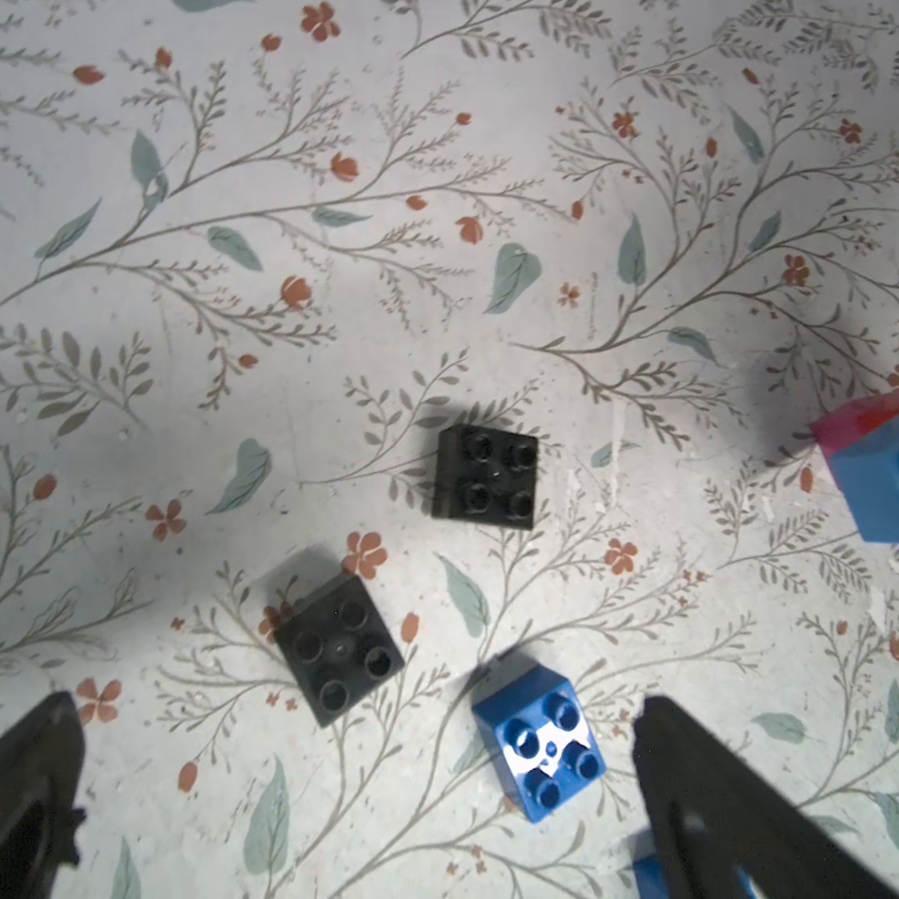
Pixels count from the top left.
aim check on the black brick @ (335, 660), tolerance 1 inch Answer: no
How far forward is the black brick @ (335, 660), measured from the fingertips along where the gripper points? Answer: around 54 millimeters
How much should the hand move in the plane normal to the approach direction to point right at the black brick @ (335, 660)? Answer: left by 12 millimeters and down by 49 millimeters
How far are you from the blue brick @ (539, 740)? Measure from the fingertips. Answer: around 105 millimeters
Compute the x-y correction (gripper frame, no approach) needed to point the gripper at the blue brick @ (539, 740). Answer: right by 53 millimeters and down by 77 millimeters
